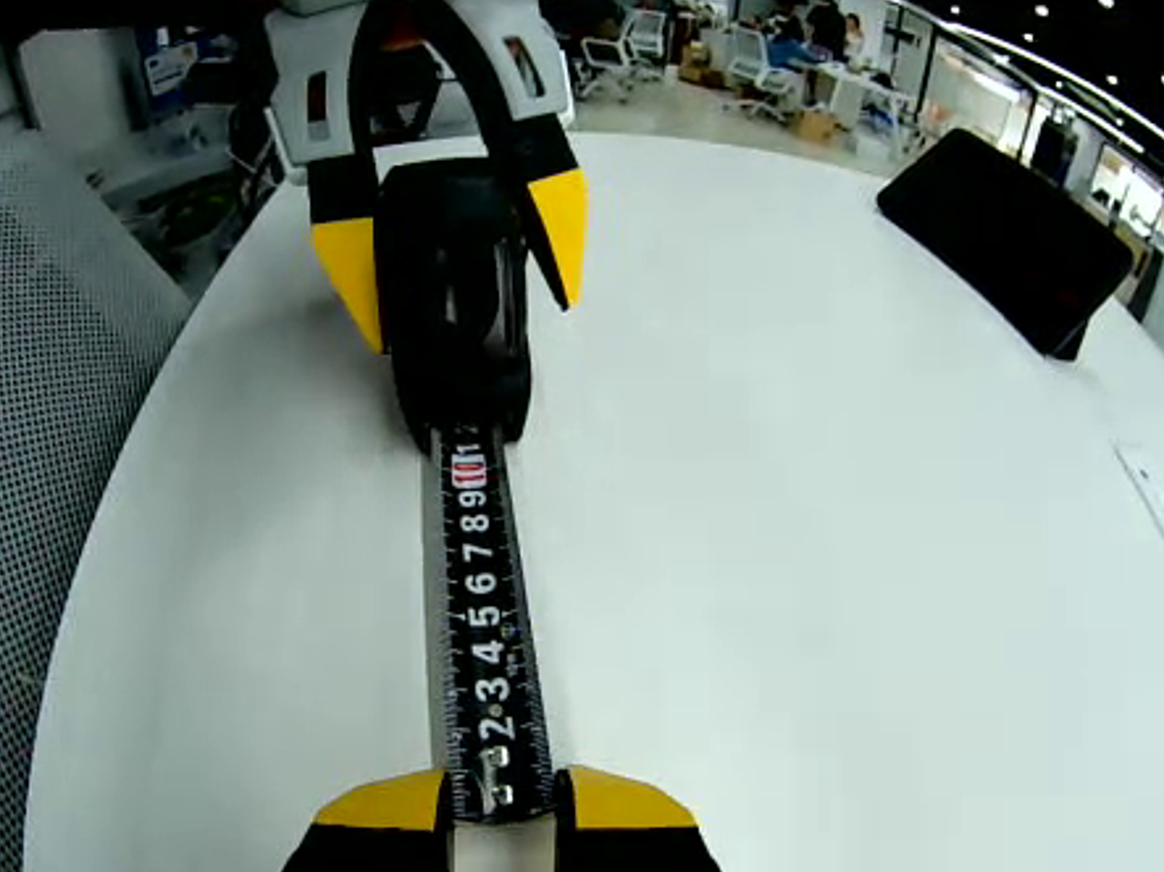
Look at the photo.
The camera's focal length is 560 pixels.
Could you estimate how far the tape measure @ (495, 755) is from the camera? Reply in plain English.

The tape measure @ (495, 755) appears at a camera distance of 11.6cm.

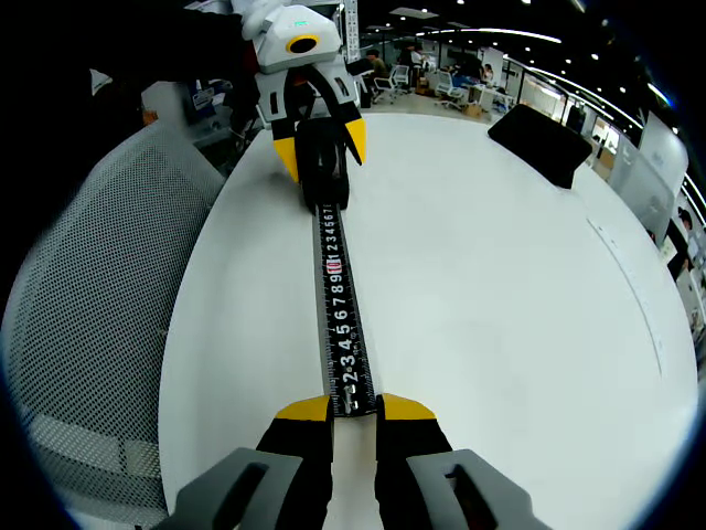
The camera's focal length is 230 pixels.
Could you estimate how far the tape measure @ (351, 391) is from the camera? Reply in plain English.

The tape measure @ (351, 391) appears at a camera distance of 11.7cm.

